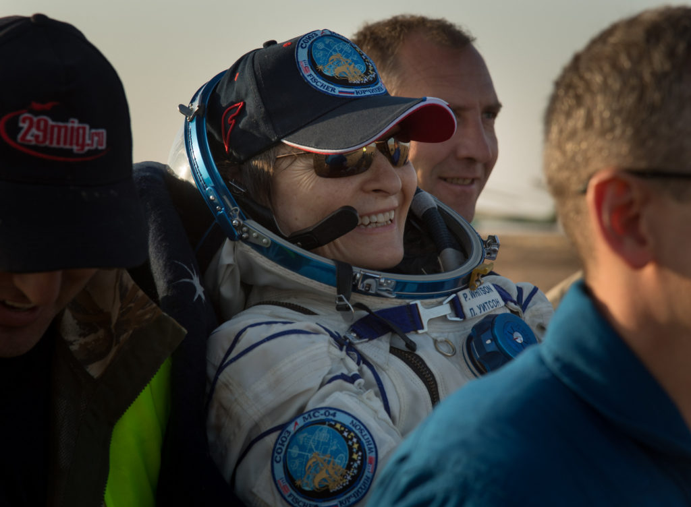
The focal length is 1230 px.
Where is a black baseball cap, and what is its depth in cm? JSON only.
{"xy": [314, 102], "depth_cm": 113.7}
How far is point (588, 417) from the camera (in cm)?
77.2
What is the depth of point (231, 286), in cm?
116.5
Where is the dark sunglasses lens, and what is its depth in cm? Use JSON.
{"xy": [343, 164], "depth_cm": 113.8}
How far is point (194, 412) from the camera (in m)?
1.025
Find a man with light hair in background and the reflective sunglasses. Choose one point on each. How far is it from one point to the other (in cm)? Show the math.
Man with light hair in background: pixel (451, 82), depth ≈ 152.3 cm
Reflective sunglasses: pixel (356, 159), depth ≈ 114.2 cm
Gap across the image ≈ 17.3 cm
Depth gap = 152.3 - 114.2 = 38.1 cm
Total distance = √(gap across the image² + depth gap²) = √(17.3² + 38.1²) = 41.8 cm
